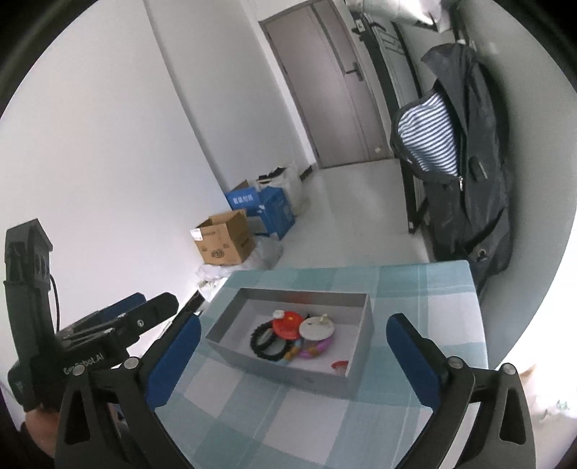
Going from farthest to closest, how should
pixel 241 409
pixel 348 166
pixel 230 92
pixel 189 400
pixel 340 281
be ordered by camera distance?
pixel 348 166 → pixel 230 92 → pixel 340 281 → pixel 189 400 → pixel 241 409

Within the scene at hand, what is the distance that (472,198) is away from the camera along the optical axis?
26.1 cm

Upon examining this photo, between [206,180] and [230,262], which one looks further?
[206,180]

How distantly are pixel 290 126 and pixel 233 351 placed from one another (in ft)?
7.78

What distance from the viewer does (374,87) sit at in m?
1.66

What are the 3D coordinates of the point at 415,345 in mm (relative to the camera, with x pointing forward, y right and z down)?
(72, 47, 37)

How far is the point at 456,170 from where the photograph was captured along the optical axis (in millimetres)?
276

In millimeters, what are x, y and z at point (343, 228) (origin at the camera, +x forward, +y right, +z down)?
(1276, 286, -123)

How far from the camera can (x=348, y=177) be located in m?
1.96

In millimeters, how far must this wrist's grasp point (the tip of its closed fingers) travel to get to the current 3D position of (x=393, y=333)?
59

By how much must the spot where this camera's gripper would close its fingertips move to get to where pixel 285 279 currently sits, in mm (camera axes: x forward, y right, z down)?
(264, -18, 16)

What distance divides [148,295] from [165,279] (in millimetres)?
130

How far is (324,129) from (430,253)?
1.91m

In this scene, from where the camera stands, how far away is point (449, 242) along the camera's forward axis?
0.34m

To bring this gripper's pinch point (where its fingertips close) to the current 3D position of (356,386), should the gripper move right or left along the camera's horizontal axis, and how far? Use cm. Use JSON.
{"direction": "right", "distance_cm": 6.0}

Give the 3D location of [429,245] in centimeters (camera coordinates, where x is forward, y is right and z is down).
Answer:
(89.3, 62.3, -2.2)

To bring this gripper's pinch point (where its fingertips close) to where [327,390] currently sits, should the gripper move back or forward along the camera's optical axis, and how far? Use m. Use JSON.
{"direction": "forward", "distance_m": 0.058}

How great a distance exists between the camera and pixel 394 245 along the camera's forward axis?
0.99 meters

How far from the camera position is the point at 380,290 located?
0.959ft

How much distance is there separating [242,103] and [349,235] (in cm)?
134.9

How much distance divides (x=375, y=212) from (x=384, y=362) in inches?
47.78

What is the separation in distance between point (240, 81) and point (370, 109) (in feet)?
4.24

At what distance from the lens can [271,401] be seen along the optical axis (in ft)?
0.69

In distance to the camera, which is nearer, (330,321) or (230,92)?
(330,321)

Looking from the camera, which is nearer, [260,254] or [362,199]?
[260,254]

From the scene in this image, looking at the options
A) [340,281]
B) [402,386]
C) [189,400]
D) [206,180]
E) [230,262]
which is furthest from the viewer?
[206,180]

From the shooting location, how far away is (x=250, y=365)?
224mm
